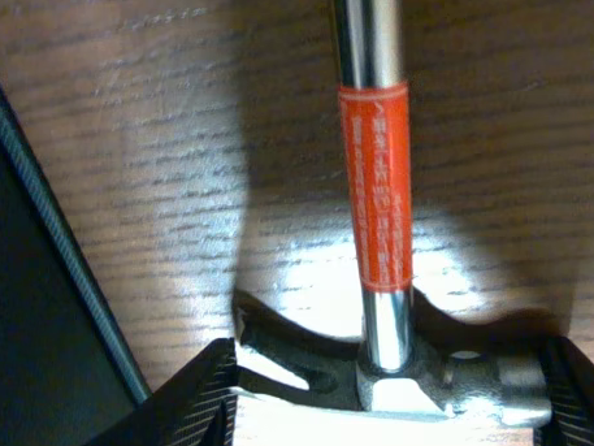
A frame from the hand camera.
Prompt: From where this photo was taken, how far away is pixel column 385, row 206?
A) 7.1 centimetres
B) 4.3 centimetres
Response: A) 7.1 centimetres

Prompt: From where this photo was taken, how far away is pixel column 47, row 325?
A) 5.9 centimetres
B) 9.5 centimetres
Response: B) 9.5 centimetres

Prompt: From where this photo was taken, how far away is pixel column 468, row 154?
A) 4.3 centimetres
B) 7.4 centimetres
Response: B) 7.4 centimetres

Prompt: From where this photo was taken, how far away is pixel column 60, row 212?
A) 21.1 centimetres
B) 14.2 centimetres
C) 9.6 centimetres
Response: C) 9.6 centimetres

Prompt: From where this photo was taken, how far away is pixel column 129, row 96?
A) 16.6 centimetres
B) 8.1 centimetres
Response: B) 8.1 centimetres

Prompt: From where this photo was taken, how far away is pixel column 551, row 61?
A) 1.6 centimetres
B) 6.4 centimetres
C) 0.8 centimetres
D) 3.2 centimetres
Response: B) 6.4 centimetres

Prompt: Quick one: depth of pixel column 143, row 55?
A) 7.6 centimetres
B) 5.4 centimetres
Response: A) 7.6 centimetres

